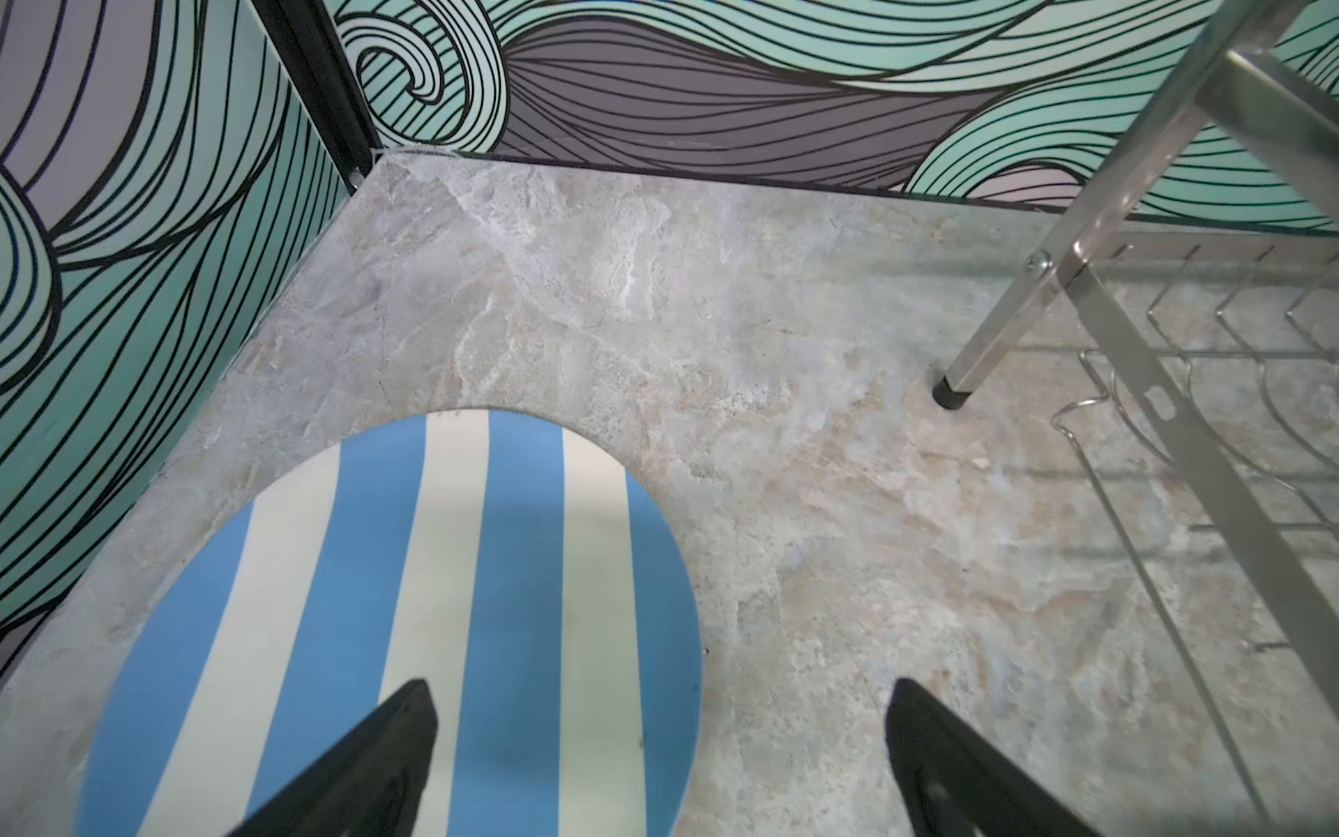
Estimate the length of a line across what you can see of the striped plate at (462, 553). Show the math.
Physical size ≈ 20.4 cm
Opposite edges: (148, 623), (697, 623)
Size in pixels = 697 - 148 = 549 px
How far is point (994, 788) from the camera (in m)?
0.066
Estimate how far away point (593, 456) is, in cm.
21.6
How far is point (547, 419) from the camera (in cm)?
23.9
